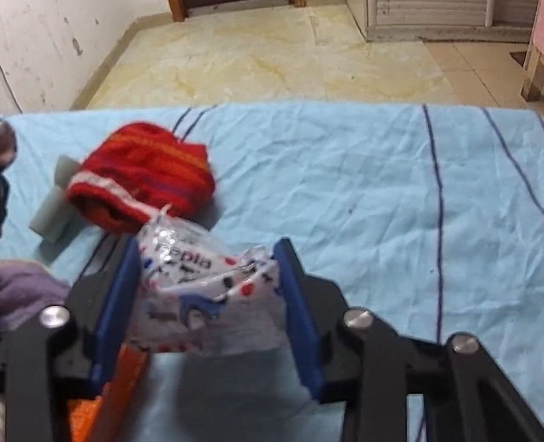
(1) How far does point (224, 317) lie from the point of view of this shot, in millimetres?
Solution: 101 millimetres
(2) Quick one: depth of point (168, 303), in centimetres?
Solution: 10.2 centimetres
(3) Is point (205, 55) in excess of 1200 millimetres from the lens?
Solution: Yes
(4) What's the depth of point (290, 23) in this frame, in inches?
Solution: 78.7 inches
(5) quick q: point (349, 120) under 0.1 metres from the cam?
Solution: No
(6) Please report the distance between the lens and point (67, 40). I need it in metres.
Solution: 1.461 metres
